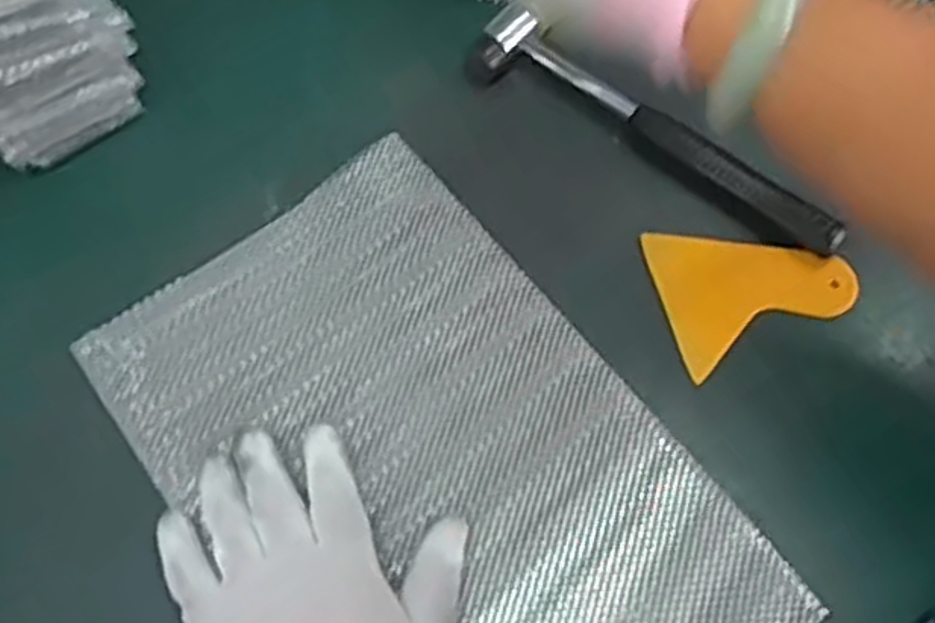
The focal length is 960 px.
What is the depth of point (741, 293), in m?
0.502
